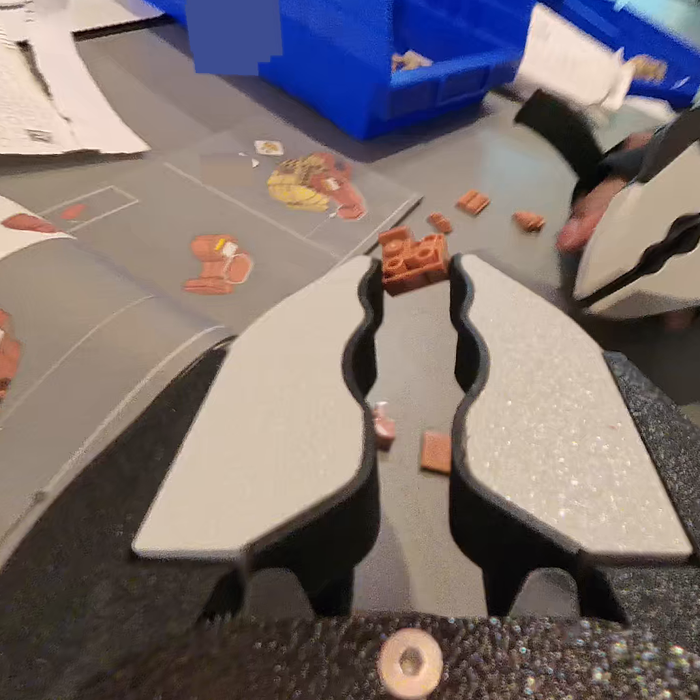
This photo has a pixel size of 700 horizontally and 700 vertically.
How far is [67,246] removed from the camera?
200 millimetres

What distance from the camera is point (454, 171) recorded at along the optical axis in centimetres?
37.1

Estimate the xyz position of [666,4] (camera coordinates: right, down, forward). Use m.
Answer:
(1.310, -1.437, 1.909)

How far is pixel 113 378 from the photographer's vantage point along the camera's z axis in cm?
17.2

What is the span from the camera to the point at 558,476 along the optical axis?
0.230 feet

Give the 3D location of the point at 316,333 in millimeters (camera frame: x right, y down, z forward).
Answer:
(-6, -4, 100)

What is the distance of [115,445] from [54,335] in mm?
112

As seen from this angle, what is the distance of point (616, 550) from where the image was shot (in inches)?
2.41

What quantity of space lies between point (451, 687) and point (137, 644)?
32mm

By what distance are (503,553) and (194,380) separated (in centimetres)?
5.5

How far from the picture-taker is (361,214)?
305 mm

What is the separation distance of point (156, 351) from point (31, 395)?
3.5 centimetres

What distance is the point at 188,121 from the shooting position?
340mm

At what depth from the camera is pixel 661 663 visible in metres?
0.048

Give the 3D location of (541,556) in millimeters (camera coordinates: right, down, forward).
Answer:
(24, 25, 65)

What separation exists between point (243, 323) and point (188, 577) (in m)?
0.172

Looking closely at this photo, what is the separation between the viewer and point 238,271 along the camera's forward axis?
0.831 ft
